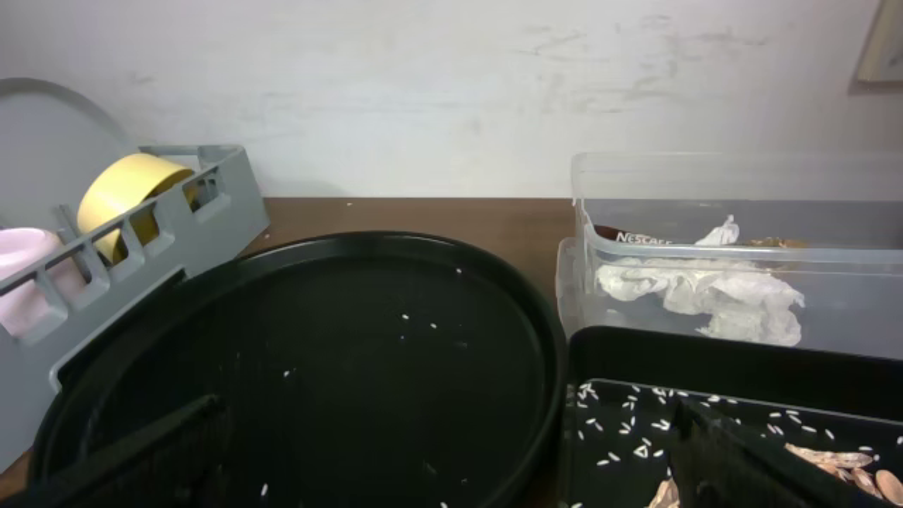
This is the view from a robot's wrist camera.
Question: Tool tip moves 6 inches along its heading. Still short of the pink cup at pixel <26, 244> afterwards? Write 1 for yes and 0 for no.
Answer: 1

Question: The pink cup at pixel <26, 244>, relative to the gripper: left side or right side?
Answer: Left, as far as I can tell.

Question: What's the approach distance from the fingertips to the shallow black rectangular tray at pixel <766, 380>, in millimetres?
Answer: About 161 millimetres.

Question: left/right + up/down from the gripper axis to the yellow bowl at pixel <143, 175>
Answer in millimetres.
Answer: To line the gripper up with the yellow bowl at pixel <143, 175> in its own frame, it should move 286 millimetres left and 39 millimetres down.

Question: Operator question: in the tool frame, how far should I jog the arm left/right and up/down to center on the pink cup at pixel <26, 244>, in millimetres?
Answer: Aligning the claw with the pink cup at pixel <26, 244> in the end effector's frame takes 318 millimetres left and 64 millimetres down.

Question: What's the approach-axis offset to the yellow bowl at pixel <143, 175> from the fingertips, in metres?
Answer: The yellow bowl at pixel <143, 175> is 0.341 metres ahead.

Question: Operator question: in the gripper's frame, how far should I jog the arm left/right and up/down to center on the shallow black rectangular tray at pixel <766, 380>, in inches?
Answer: Aligning the claw with the shallow black rectangular tray at pixel <766, 380> in the end effector's frame takes 8.0 inches right and 4.9 inches down.

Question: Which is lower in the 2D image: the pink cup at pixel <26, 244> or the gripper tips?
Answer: The gripper tips are lower in the 2D image.

